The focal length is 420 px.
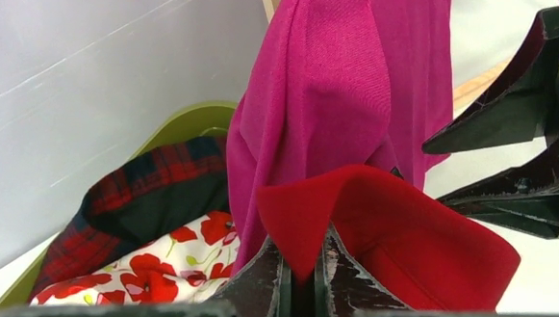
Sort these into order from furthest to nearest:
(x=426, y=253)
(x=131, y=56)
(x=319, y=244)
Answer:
(x=131, y=56) → (x=426, y=253) → (x=319, y=244)

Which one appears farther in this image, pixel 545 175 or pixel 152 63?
pixel 152 63

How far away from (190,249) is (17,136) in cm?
23.2

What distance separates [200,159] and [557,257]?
45.6cm

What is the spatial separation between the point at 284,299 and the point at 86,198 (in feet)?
1.234

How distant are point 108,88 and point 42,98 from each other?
6.7 cm

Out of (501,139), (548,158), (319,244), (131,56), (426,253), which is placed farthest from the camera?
(131,56)

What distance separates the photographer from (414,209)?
0.147 metres

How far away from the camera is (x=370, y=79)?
7.79 inches

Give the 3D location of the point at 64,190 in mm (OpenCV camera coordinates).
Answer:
(-286, 43, 575)

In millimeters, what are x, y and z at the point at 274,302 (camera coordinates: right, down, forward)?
(-1, 26, 75)

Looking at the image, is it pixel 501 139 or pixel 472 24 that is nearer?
pixel 501 139

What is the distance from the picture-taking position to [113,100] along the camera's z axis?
514mm

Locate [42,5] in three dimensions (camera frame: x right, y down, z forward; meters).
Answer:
(-0.219, -0.142, 0.407)

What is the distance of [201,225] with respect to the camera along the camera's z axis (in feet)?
1.557

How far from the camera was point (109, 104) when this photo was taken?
51.5 cm

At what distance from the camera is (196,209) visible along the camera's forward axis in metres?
0.486

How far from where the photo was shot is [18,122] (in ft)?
1.559

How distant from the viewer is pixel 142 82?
51.9 cm

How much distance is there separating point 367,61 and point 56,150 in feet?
1.486

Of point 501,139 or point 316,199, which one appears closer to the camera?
point 316,199

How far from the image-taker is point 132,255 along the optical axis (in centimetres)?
43.5

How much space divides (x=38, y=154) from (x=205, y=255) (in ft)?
0.784
